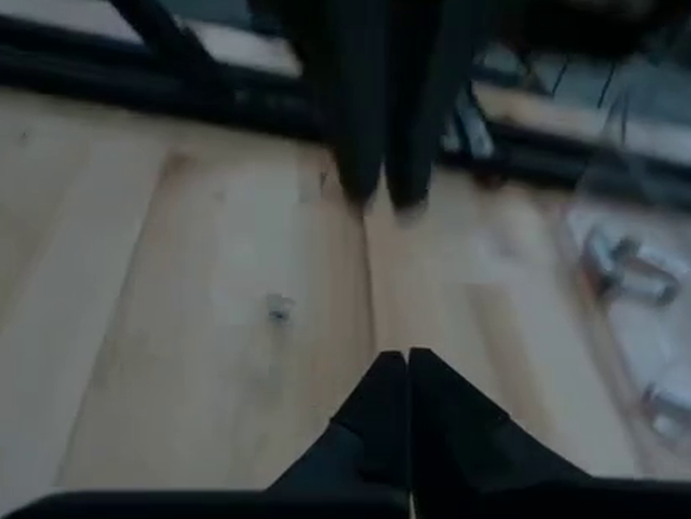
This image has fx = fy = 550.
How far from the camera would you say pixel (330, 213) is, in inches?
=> The depth is 14.6 inches.
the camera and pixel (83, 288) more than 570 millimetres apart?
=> no
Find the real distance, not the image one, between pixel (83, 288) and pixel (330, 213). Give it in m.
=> Somewhere around 0.161 metres.
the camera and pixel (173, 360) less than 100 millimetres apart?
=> no
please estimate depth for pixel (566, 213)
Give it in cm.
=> It's 44.5 centimetres away.
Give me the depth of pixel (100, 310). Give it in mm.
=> 269 millimetres from the camera.
